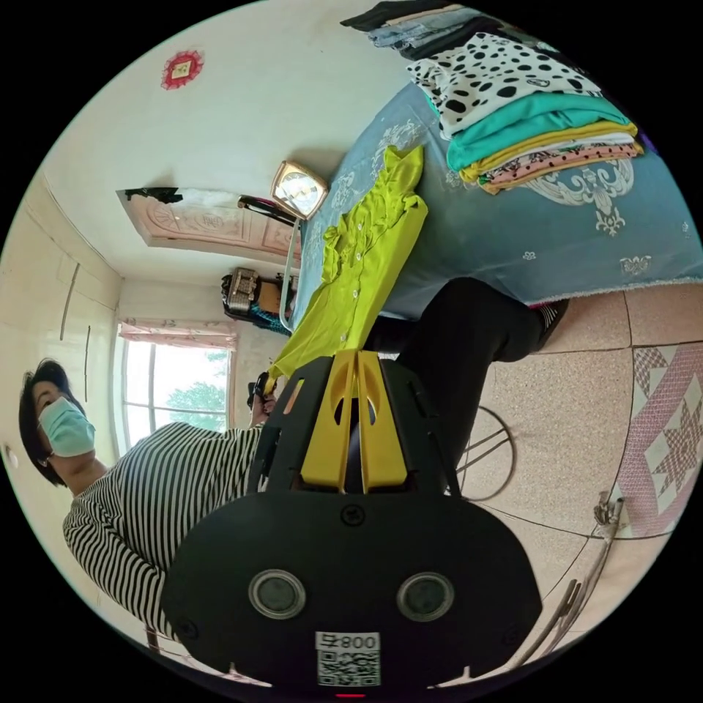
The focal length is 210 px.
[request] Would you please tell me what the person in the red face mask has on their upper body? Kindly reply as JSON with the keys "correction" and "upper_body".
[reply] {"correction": "The face mask is light blue-green, not red.", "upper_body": "a black and white striped top"}
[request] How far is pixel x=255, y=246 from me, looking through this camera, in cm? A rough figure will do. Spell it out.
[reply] Two hundred eighteen centimetres
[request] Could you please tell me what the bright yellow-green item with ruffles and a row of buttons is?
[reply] A ruffled shirt
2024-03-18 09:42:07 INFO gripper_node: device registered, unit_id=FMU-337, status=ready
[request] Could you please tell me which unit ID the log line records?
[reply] The log line records the unit ID FMU-337.
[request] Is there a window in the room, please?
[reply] Yes, there is.
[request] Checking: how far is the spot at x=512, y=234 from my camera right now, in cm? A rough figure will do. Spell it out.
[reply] Twenty-six centimetres
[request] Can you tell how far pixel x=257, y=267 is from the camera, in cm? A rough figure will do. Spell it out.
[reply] Two hundred fifty-three centimetres
